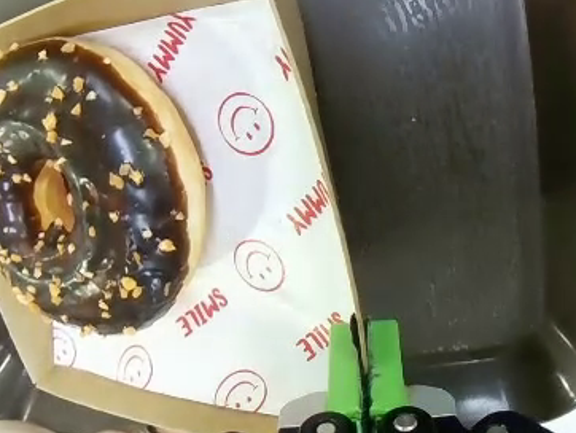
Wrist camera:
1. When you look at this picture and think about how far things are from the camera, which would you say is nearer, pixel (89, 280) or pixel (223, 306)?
Pixel (89, 280)
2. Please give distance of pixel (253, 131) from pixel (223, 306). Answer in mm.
Roughly 57 mm
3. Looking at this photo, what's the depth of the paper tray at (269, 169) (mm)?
Roughly 159 mm
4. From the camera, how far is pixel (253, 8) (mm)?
Roughly 151 mm
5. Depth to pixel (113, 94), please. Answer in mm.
Roughly 140 mm
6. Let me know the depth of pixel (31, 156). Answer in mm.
Roughly 150 mm
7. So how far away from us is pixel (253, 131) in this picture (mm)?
Roughly 158 mm
